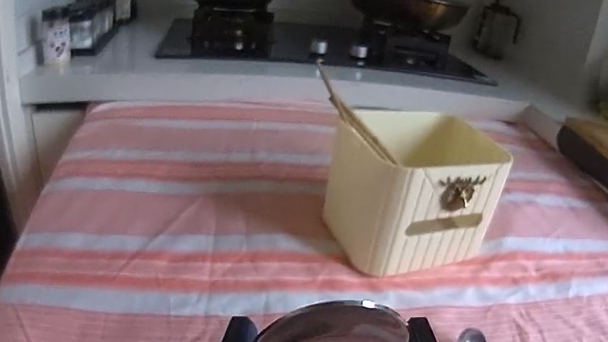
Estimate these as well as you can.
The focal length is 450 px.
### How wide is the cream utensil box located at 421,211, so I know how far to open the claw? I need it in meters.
About 0.177m, judging by the image.

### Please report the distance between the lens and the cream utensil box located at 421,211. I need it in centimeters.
40.8cm.

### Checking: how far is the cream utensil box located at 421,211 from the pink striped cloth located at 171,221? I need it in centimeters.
I'd say 25.9cm.

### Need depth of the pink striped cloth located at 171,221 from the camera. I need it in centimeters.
That's 45.9cm.

